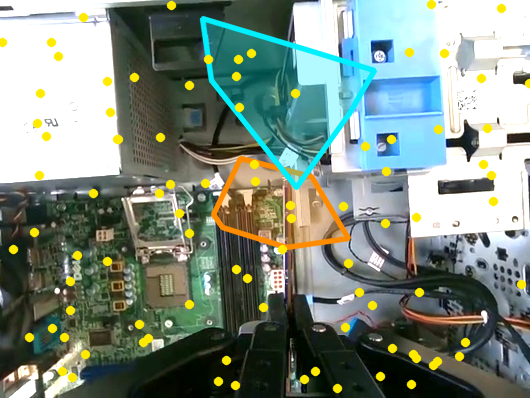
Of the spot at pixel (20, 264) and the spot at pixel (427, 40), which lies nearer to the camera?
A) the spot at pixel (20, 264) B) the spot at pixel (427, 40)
B) the spot at pixel (427, 40)
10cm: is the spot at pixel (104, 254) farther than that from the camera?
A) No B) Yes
B) Yes
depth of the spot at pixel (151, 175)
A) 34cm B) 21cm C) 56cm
B) 21cm
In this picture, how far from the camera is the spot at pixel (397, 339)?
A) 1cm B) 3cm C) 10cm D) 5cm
C) 10cm
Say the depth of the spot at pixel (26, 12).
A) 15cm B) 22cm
A) 15cm
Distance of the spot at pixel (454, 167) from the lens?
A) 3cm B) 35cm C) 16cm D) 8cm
C) 16cm
